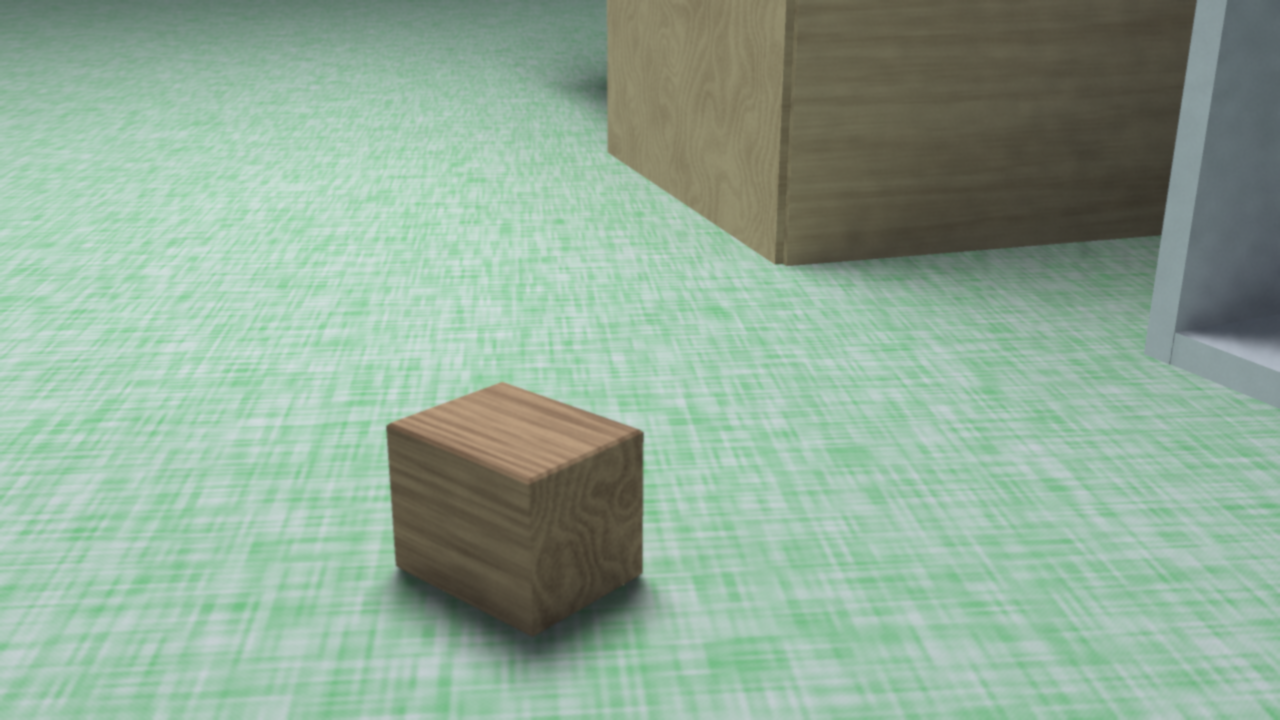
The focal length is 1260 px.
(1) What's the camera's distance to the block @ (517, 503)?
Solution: Its depth is about 24.4 cm.
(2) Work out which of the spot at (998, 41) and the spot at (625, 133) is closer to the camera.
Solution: Closer: the spot at (998, 41)
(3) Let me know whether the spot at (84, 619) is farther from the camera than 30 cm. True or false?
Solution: False
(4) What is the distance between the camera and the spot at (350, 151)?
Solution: Approximately 73.5 cm.
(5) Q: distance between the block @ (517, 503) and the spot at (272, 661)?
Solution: Estimated: 5.7 cm.
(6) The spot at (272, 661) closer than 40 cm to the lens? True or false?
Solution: True
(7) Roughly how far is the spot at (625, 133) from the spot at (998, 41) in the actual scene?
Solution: The distance is about 24.4 cm.
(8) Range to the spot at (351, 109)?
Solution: Its depth is about 88.0 cm.
